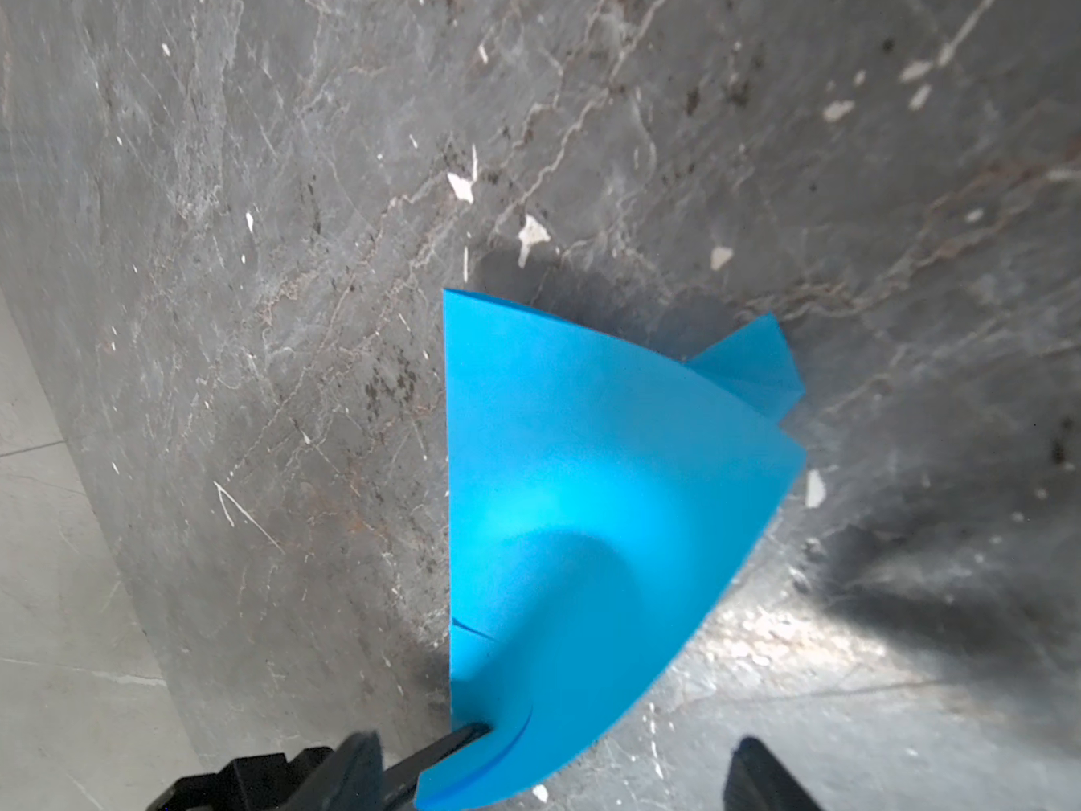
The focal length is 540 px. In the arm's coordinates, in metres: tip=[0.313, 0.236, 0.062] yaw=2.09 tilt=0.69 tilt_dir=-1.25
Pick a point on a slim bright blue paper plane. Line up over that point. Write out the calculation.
Slim bright blue paper plane: pixel (622, 459)
Where the gripper would land: (670, 625)
Error right in the image ≈ -0.011 m
Error up in the image ≈ 0.039 m
Image right, in the arm's axes = (cos(yaw), sin(yaw)) = (cos(2.09), sin(2.09)) = (-0.496, 0.868)
Image up, in the arm's axes = (-sin(yaw), cos(yaw)) = (-0.868, -0.496)
Move = error right × image right + error up × image up = -0.011 × (-0.496, 0.868) + 0.039 × (-0.868, -0.496) = (-0.028, -0.029) m
New position = tip + move = (0.313, 0.236) + (-0.028, -0.029) = (0.285, 0.207) m
Distance to move = √((-0.028)² + (-0.029)²) = 0.040 m
Lined up to begin with (within 0.02 m)? 0.040 ≥ 0.02, so no
